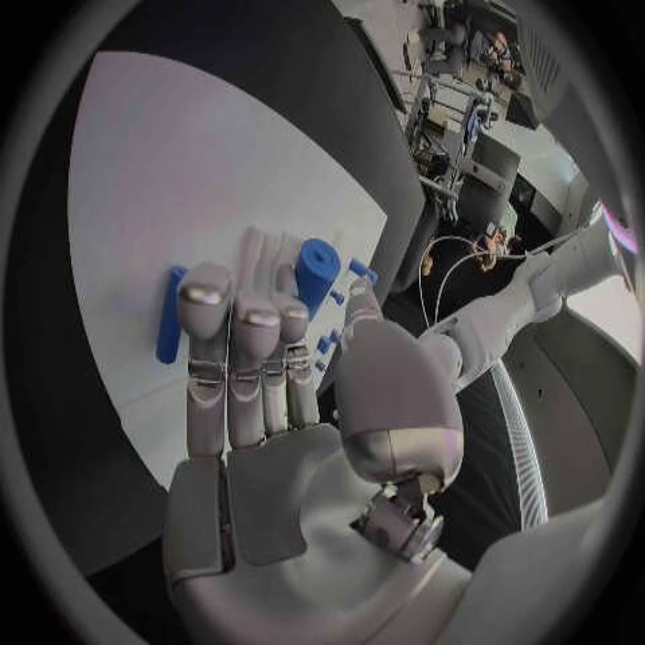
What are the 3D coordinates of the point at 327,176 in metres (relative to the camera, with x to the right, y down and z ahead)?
(0.010, -0.108, 0.148)

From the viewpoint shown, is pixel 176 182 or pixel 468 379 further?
pixel 468 379

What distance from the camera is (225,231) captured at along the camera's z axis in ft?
0.350

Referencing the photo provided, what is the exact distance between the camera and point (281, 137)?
0.326 feet

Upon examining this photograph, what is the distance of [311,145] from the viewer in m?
0.119

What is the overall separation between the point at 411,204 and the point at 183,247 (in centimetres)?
50.0

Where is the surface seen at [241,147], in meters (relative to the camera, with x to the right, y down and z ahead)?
(-0.046, -0.086, 0.085)

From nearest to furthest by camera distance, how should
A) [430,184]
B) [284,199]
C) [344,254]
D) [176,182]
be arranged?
[176,182] → [284,199] → [344,254] → [430,184]

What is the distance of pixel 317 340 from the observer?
30.4cm

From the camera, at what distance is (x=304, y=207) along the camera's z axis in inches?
5.80

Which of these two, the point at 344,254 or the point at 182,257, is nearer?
the point at 182,257

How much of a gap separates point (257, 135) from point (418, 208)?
1.826 ft

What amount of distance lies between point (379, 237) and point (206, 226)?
298 mm

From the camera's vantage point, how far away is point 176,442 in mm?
143

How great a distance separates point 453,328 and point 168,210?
0.402 meters

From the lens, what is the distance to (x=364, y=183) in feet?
0.657

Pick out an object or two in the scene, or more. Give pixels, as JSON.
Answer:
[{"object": "blue cylinder", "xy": [317, 276]}]

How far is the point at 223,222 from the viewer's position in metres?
0.103
